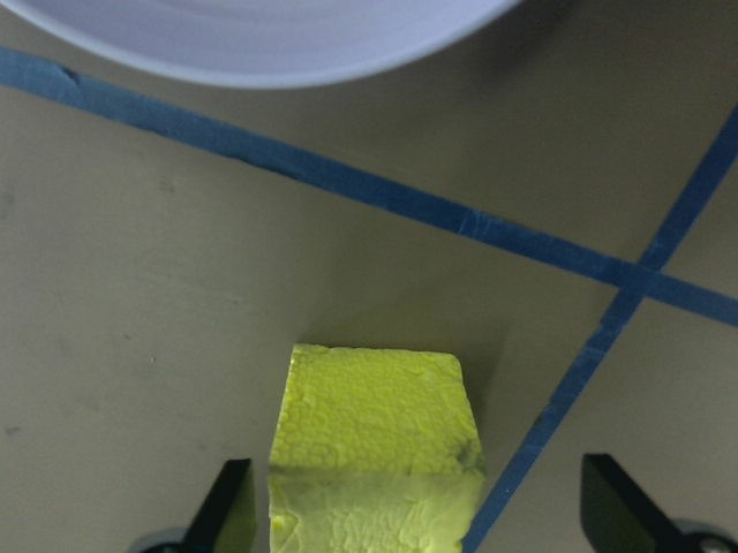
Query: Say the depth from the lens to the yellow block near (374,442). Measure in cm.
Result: It's about 14.9 centimeters away.
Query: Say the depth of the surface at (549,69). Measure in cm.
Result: It's about 15.1 centimeters away.
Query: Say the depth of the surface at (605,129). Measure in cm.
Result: It's about 15.9 centimeters away.
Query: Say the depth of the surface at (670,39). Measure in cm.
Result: It's about 14.9 centimeters away.
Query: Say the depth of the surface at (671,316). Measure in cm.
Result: It's about 18.9 centimeters away.
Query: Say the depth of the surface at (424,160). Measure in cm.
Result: It's about 16.2 centimeters away.
